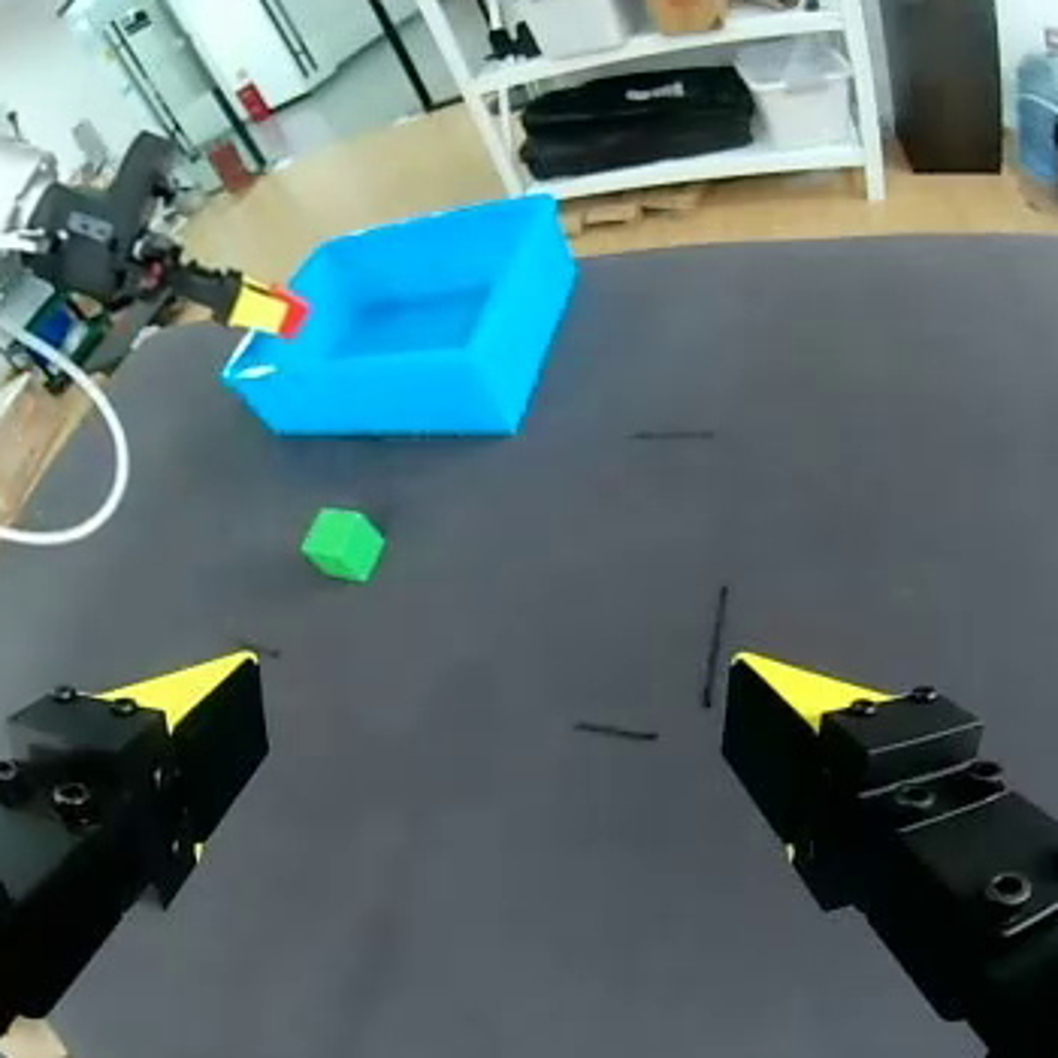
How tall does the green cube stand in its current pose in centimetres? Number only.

2.8

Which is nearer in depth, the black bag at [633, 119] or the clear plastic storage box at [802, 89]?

clear plastic storage box

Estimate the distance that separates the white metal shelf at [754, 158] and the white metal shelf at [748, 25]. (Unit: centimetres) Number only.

41.3

